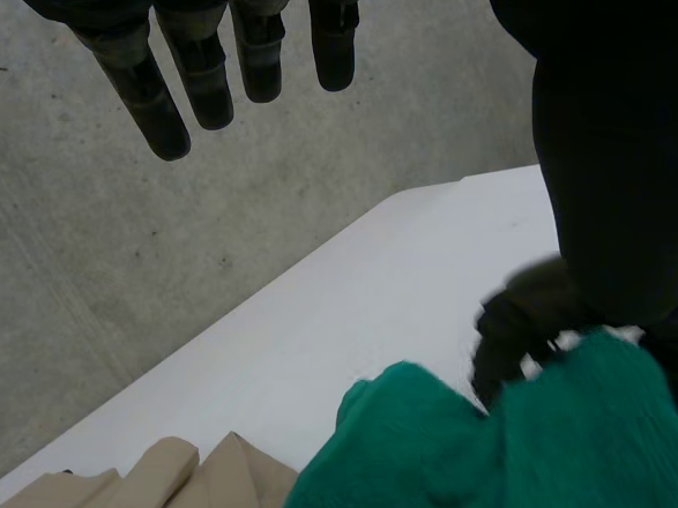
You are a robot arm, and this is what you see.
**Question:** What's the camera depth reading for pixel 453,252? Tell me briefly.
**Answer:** Roughly 584 mm from the viewpoint.

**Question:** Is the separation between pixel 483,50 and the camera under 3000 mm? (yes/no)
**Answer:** yes

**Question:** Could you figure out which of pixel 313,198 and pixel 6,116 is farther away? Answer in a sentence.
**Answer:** The more distant is pixel 313,198.

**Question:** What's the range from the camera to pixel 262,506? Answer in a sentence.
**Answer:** Pixel 262,506 sits about 304 mm away.

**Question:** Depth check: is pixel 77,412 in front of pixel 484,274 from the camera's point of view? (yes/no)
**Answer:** no

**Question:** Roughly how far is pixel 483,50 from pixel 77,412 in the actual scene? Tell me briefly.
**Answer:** About 1295 mm.

